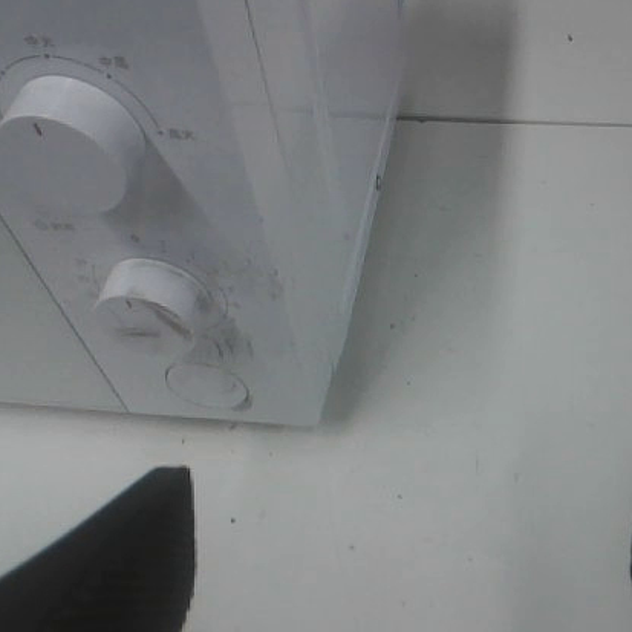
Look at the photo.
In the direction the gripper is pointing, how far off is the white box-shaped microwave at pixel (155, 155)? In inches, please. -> Along the gripper's pointing direction, the white box-shaped microwave at pixel (155, 155) lies ahead of the fingertips by 5.3 in.
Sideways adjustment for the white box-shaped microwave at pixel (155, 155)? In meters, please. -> The horizontal offset in the image from the tool tip to the white box-shaped microwave at pixel (155, 155) is 0.076 m to the left.
